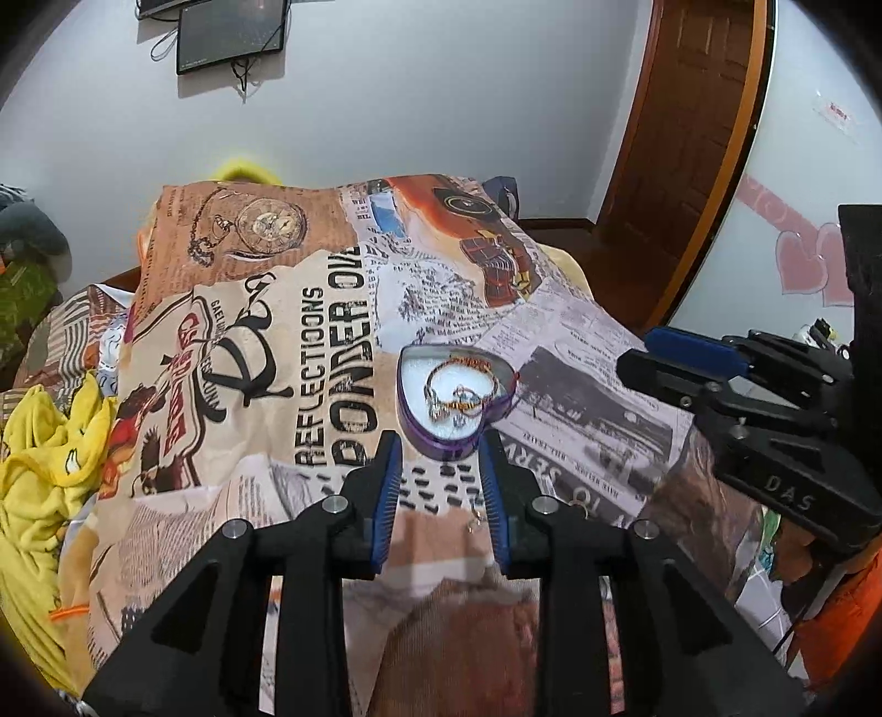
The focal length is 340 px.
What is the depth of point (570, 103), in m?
1.325
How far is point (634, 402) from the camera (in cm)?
29.5
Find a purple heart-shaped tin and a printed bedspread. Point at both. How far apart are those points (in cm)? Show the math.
Purple heart-shaped tin: pixel (441, 441), depth ≈ 23.0 cm
Printed bedspread: pixel (287, 342), depth ≈ 29.5 cm
Gap across the image ≈ 16.1 cm
Depth gap = 29.5 − 23.0 = 6.5 cm
Total distance = √(gap across the image² + depth gap²) = √(16.1² + 6.5²) = 17.4 cm
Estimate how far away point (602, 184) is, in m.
1.804
